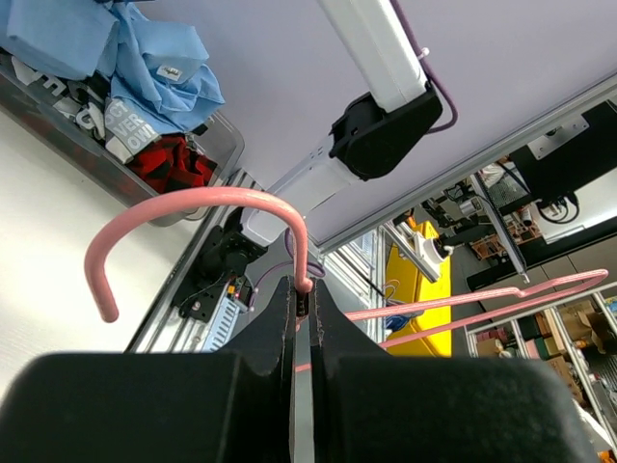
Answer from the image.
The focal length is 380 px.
The estimated depth of the surface at (489, 246) from the camera is 5363 millimetres.
Between the surface at (344, 146) and the surface at (497, 114), the greater distance from the camera belongs to the surface at (497, 114).
From the viewpoint of this photo, the surface at (67, 219) is 521 millimetres away.
